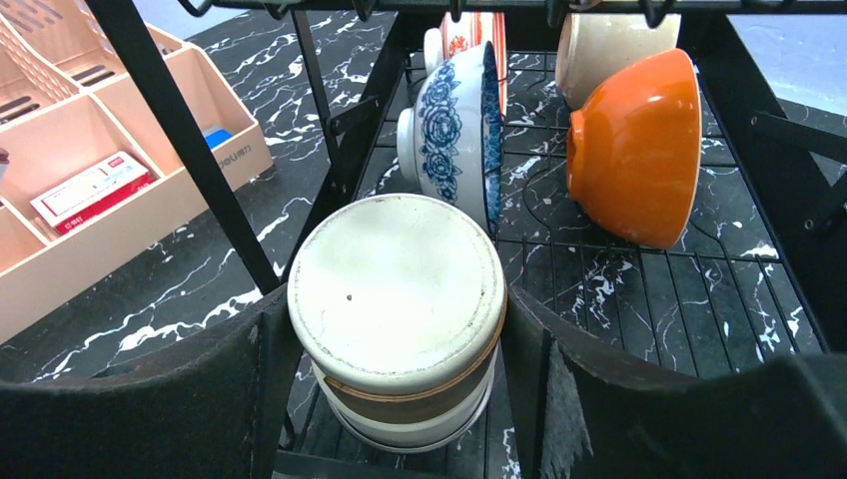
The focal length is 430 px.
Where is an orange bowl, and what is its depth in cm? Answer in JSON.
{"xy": [633, 134], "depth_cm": 22.4}
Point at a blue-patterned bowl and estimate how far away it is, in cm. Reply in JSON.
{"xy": [450, 127], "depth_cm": 22.7}
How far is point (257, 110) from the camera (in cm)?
43.1
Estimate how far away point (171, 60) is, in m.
0.33
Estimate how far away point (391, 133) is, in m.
0.40
